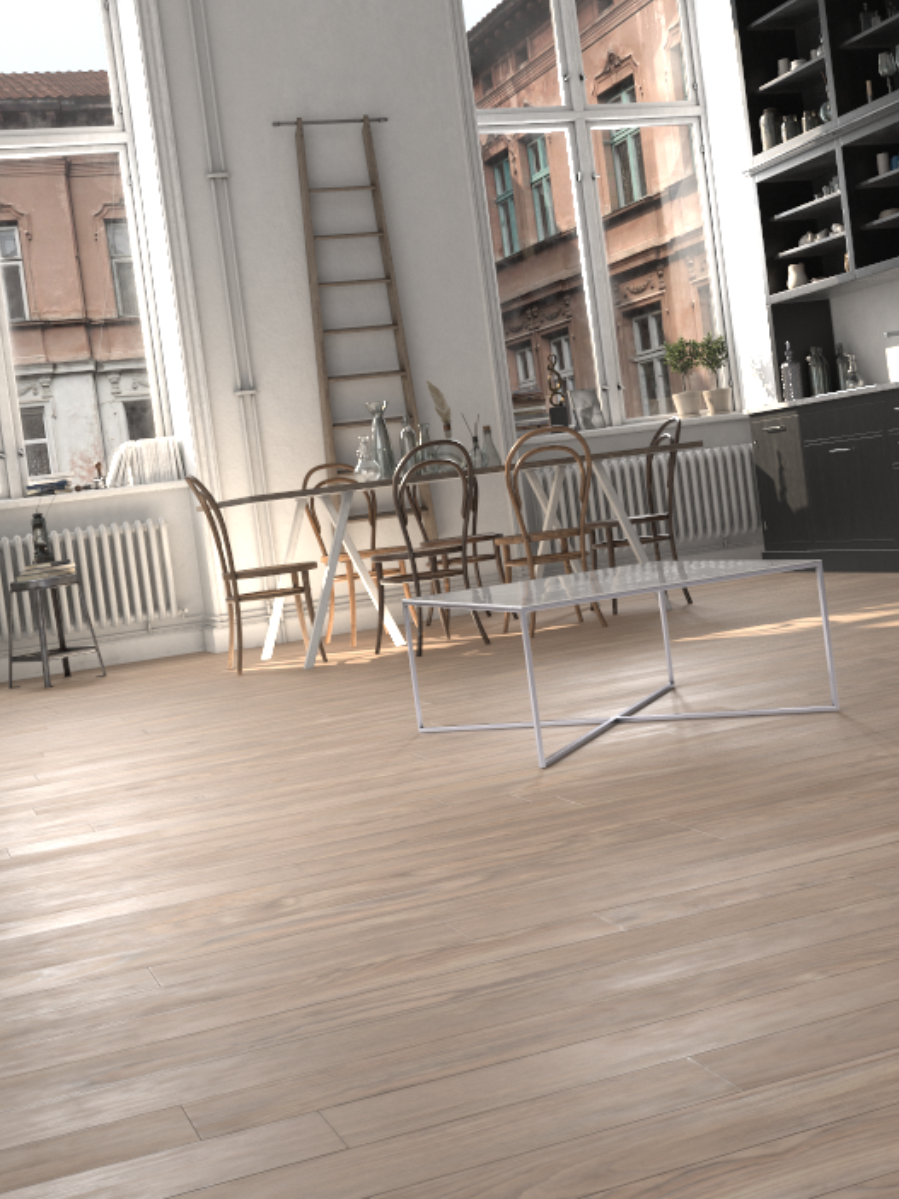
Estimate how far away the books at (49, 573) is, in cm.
756.0
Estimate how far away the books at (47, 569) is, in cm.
756.5
